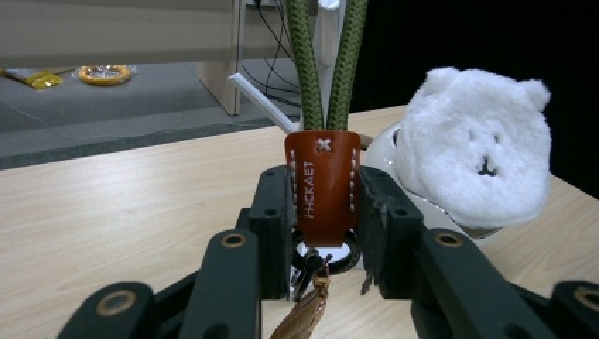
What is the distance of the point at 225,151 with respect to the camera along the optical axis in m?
0.393

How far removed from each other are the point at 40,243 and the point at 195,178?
14.4cm

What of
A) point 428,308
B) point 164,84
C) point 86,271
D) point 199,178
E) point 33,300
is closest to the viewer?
point 428,308

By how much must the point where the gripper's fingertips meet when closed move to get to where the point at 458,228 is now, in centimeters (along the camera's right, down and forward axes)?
(10.9, 3.6, 11.5)

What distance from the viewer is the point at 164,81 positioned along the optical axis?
6.609 ft

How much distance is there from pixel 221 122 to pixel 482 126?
63.60 inches

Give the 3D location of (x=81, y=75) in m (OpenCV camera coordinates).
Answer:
(-1.319, -0.569, 1.836)

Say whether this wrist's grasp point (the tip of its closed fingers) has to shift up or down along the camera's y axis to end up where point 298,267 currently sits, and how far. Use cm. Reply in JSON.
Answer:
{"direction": "down", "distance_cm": 2.2}

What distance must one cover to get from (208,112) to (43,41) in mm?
801

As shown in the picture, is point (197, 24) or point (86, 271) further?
point (197, 24)

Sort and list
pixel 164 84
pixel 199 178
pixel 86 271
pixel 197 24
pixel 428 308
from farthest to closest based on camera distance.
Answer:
pixel 164 84 → pixel 197 24 → pixel 199 178 → pixel 86 271 → pixel 428 308

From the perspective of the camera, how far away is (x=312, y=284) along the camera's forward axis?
0.091 m

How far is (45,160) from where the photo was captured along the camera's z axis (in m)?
1.260

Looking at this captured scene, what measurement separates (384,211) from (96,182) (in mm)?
329

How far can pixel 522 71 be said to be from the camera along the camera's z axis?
0.757 metres

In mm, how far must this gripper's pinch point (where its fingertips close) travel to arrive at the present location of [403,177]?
143

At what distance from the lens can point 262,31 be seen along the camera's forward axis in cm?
156.3

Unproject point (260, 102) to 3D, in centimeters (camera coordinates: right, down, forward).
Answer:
(-2.3, -3.9, 17.8)

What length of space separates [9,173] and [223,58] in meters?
1.365

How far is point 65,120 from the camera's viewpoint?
1489 millimetres

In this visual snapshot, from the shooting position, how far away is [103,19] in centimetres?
118.0

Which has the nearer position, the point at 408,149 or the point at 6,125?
the point at 408,149

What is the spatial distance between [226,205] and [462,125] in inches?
9.09

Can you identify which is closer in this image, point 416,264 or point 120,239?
point 416,264

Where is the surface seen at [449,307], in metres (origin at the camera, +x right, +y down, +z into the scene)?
(0.028, 0.025, 0.056)

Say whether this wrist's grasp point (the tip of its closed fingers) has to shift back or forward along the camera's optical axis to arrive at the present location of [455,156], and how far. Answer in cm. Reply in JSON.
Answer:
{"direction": "forward", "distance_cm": 12.8}

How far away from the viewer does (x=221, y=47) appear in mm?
1501
